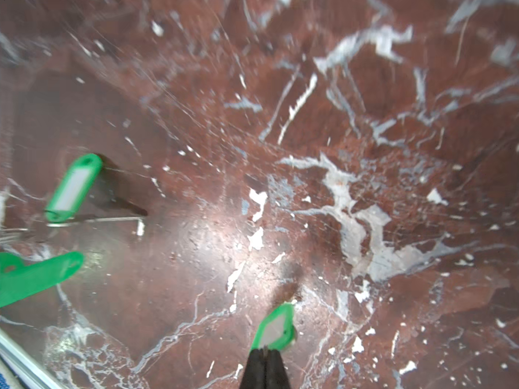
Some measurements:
1. If the image were mistakenly rotated 180 degrees, which side of centre would the light green plastic-headed key at (71, 192) land on, right or left?
Right.
2. Seen from the reverse side of a transparent slide of this photo, which side of the light green plastic-headed key at (71, 192) is the green key tag at (274, 333) on: left or right?
Left.
